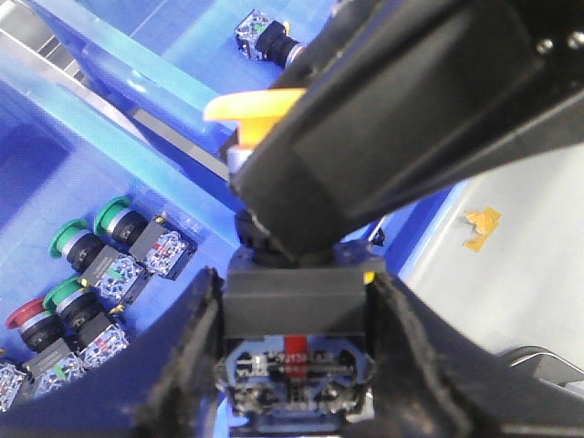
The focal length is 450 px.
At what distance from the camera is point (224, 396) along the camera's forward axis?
10.5cm

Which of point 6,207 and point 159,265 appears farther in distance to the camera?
point 6,207

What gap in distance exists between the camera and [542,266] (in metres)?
1.073

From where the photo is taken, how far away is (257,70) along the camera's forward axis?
1.453 feet

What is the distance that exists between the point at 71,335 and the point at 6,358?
0.058 metres

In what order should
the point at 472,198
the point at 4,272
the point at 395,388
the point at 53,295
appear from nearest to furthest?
1. the point at 395,388
2. the point at 53,295
3. the point at 4,272
4. the point at 472,198

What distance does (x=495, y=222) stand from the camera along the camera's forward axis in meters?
1.122

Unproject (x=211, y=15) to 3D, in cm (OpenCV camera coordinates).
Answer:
(-8.4, -18.8, 46.3)

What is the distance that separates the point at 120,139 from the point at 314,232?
7.43 inches

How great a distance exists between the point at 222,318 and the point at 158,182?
0.149 meters

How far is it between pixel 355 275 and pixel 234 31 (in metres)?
0.409

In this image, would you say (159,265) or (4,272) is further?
(4,272)

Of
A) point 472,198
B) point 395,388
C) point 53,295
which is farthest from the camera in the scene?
point 472,198

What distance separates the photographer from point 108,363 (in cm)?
7.2

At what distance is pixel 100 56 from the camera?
0.943 feet

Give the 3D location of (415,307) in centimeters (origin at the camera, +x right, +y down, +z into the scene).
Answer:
(2.5, 2.2, 9.3)

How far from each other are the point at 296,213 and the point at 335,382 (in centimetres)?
4.4

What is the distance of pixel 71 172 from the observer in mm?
413

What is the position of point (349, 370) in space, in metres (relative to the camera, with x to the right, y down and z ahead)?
(0.013, 0.039, 0.103)

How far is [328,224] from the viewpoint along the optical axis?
86 mm

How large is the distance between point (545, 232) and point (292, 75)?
1162 millimetres

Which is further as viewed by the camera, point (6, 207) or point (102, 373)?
point (6, 207)

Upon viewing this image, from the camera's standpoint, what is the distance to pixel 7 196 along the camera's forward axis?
1.335ft
